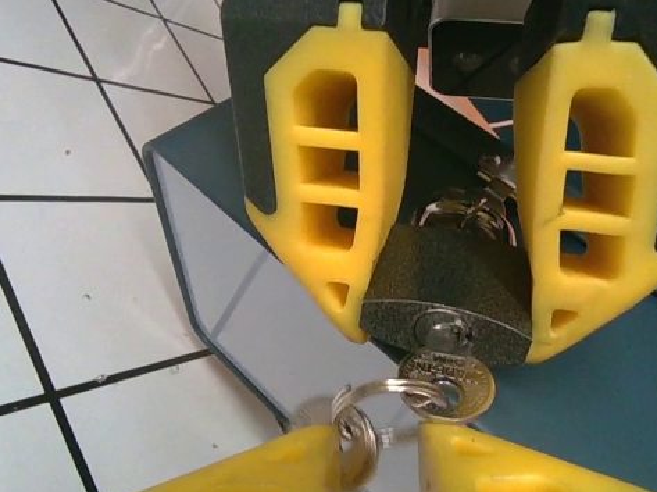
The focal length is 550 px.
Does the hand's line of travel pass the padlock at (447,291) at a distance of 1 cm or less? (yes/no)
no
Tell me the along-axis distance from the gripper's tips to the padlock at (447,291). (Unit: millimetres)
19
